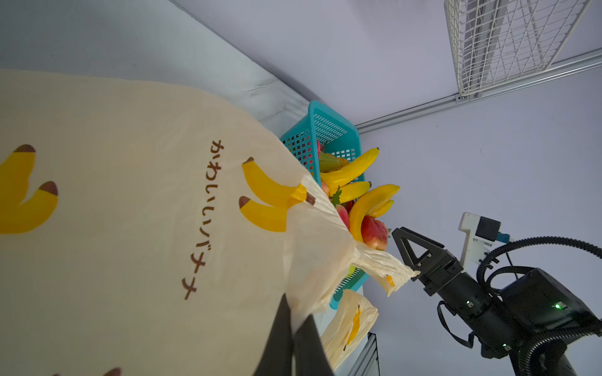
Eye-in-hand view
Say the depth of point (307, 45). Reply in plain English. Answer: The depth of point (307, 45) is 428 millimeters.
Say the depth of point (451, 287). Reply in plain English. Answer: The depth of point (451, 287) is 326 millimeters.
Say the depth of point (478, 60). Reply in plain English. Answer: The depth of point (478, 60) is 472 millimeters.
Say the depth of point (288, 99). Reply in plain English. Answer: The depth of point (288, 99) is 510 millimeters.
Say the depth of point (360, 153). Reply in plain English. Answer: The depth of point (360, 153) is 572 millimeters.
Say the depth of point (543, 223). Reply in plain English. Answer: The depth of point (543, 223) is 552 millimeters.
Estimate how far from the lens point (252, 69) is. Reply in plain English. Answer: Point (252, 69) has a depth from the camera of 419 millimeters.
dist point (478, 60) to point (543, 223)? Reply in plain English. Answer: Point (543, 223) lies at a distance from point (478, 60) of about 434 millimeters.
